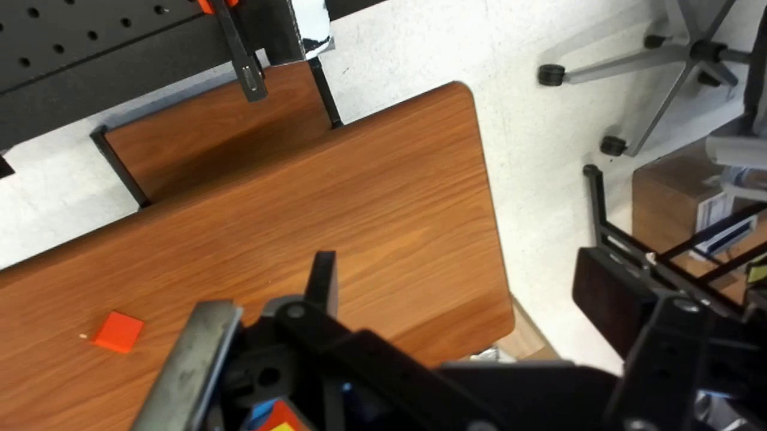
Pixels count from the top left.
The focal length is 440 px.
> For my lab report, what is the width of the red-orange triangular block at (119, 331)? Roughly is fine. Don't use digits.
Three centimetres
> Next, the distance between the brown wooden table at (390, 197) and the red-orange triangular block at (119, 331). Roughly is fine. Don't use digits.
Twenty-six centimetres
> At what distance from the camera does the brown wooden table at (390, 197) appear? Roughly is fine. Don't use digits.
Forty-one centimetres
> What's the range from the camera to the red-orange triangular block at (119, 331)? Roughly is fine. Don't use digits.
Thirty-eight centimetres
